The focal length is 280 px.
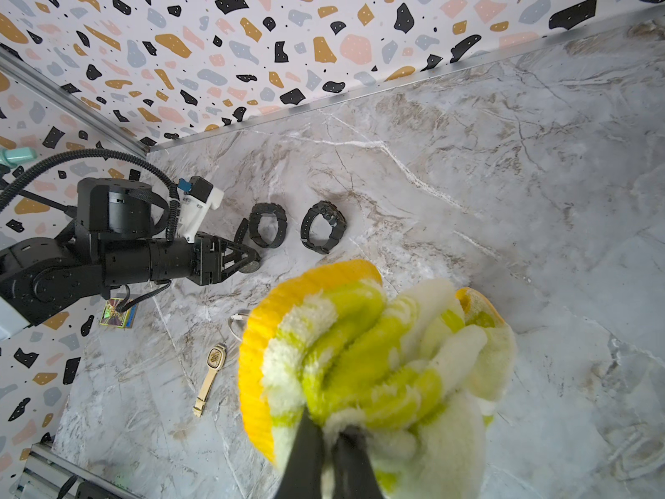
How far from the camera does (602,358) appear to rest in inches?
12.05

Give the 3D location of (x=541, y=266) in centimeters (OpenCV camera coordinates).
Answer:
(26.1, 1.9, 35.3)

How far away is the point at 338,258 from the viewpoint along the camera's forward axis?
46.5cm

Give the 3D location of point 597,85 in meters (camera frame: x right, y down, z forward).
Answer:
(0.370, -0.213, 0.394)

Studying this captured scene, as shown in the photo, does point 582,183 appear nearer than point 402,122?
Yes

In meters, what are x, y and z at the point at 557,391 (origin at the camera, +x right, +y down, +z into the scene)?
(0.247, 0.145, 0.312)

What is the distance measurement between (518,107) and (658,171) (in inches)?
7.12

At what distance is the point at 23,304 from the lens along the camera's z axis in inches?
10.56

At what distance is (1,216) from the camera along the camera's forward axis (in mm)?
584

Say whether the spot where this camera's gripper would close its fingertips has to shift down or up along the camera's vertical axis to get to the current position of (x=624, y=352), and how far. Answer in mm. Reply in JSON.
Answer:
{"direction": "down", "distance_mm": 52}

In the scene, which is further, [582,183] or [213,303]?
[213,303]

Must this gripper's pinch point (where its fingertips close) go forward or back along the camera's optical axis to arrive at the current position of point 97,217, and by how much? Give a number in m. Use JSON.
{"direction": "forward", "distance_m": 0.217}

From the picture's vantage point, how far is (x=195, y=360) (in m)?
0.51

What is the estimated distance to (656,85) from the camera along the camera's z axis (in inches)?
14.46

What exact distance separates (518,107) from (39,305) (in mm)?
649

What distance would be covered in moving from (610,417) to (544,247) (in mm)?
177

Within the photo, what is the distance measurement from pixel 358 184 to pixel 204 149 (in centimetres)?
44.6

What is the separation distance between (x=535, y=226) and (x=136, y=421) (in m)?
0.73

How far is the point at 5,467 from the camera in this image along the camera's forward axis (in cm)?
57.9

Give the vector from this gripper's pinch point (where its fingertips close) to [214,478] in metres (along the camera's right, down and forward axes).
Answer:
(-0.182, 0.280, 0.335)

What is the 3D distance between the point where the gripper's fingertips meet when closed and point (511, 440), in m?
0.33

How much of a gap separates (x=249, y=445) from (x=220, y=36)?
0.67 m

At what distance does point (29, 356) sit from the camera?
0.62 m

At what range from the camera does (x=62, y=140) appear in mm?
679

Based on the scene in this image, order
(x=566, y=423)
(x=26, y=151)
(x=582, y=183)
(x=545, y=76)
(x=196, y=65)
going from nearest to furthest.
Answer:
1. (x=566, y=423)
2. (x=582, y=183)
3. (x=545, y=76)
4. (x=26, y=151)
5. (x=196, y=65)

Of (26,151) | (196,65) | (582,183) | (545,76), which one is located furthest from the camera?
(196,65)

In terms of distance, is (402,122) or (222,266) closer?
(222,266)
